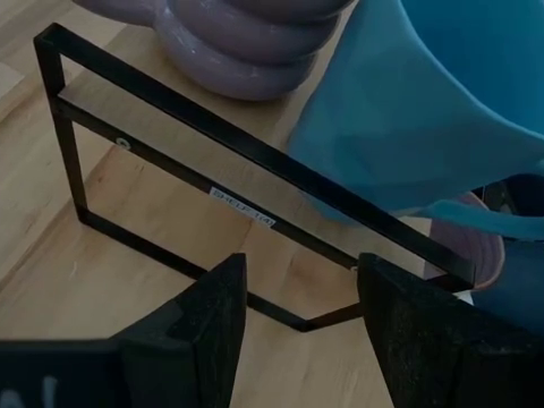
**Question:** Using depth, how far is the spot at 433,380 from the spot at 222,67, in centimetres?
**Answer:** 14.9 centimetres

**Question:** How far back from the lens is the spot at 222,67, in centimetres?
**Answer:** 16.8 centimetres

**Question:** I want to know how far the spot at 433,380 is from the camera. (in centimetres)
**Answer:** 6.6 centimetres

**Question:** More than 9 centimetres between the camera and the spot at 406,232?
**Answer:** Yes

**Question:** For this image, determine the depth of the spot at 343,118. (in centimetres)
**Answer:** 13.8 centimetres

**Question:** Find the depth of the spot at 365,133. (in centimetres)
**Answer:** 13.2 centimetres

